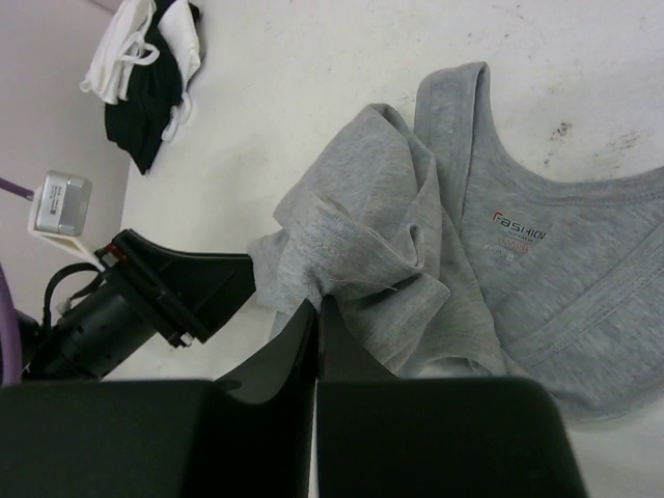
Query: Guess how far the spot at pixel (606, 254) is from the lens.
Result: 19.1 centimetres.
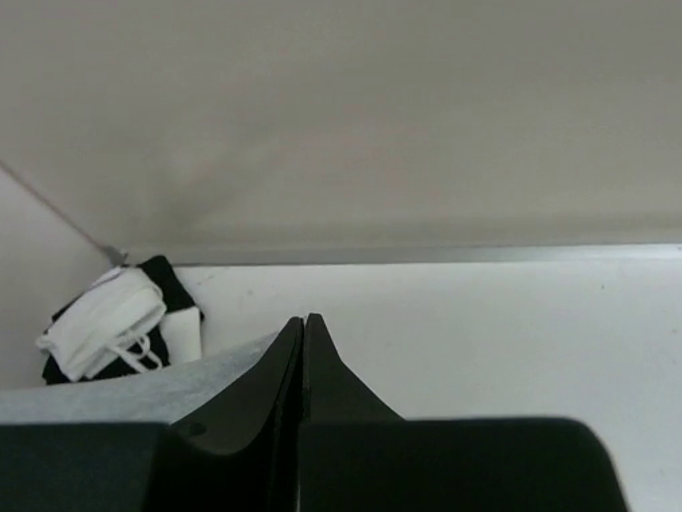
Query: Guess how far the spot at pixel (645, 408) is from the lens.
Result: 51.0 centimetres.
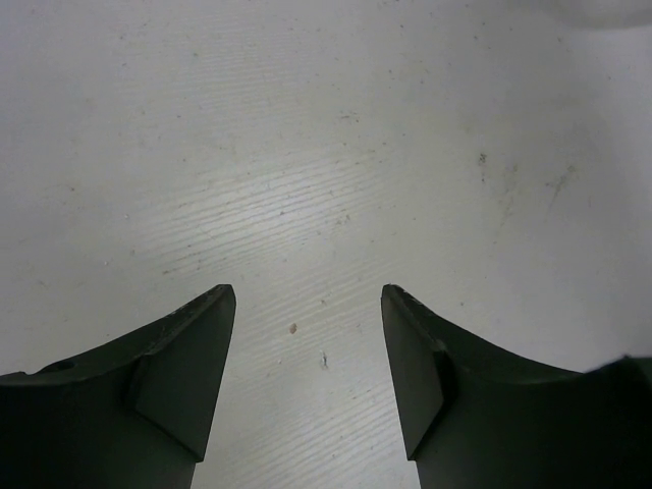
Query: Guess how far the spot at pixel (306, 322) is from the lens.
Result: 23.8 centimetres.
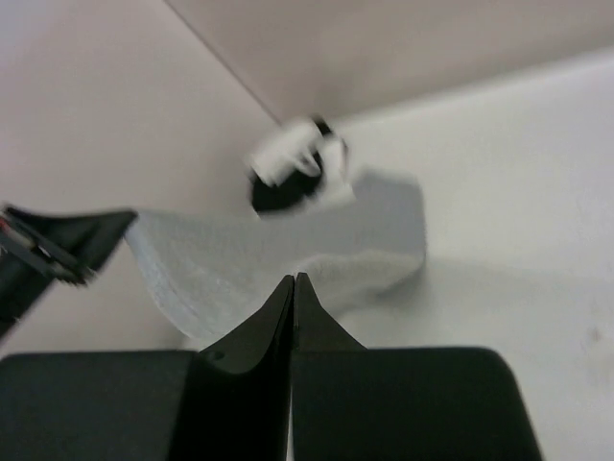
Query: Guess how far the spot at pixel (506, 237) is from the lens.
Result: 48.2 centimetres.
